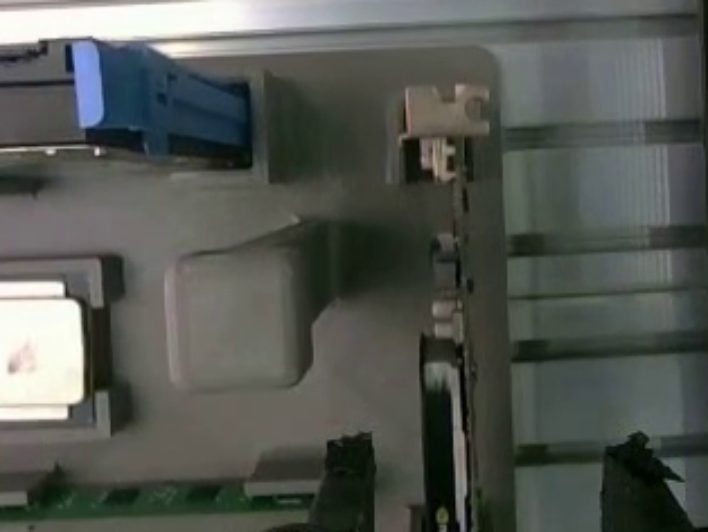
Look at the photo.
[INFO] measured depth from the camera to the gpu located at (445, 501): 26cm.
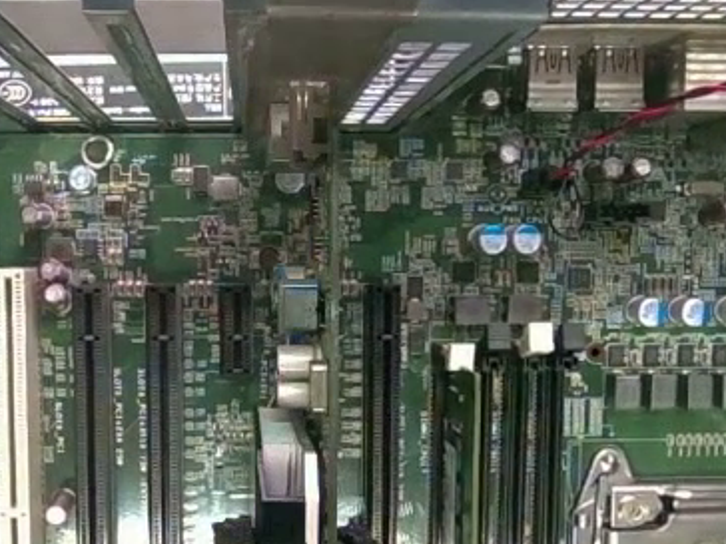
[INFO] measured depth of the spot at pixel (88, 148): 21cm.
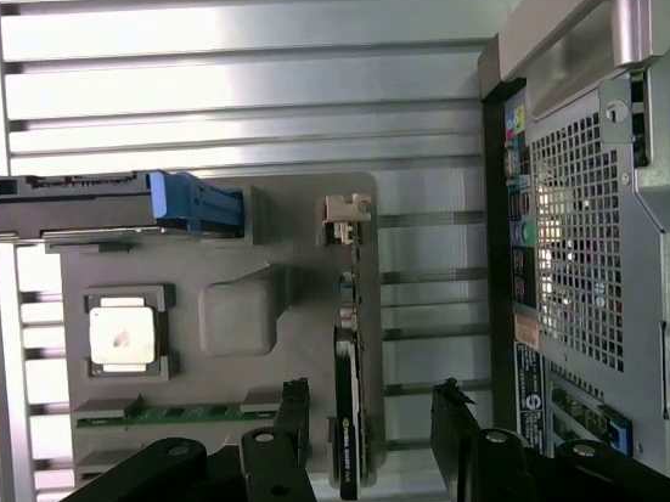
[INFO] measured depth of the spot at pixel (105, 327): 32cm.
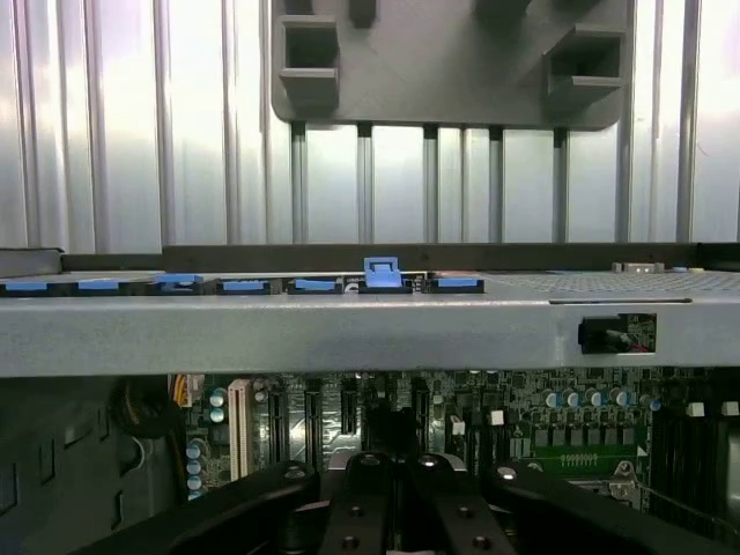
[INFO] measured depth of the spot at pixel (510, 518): 10cm.
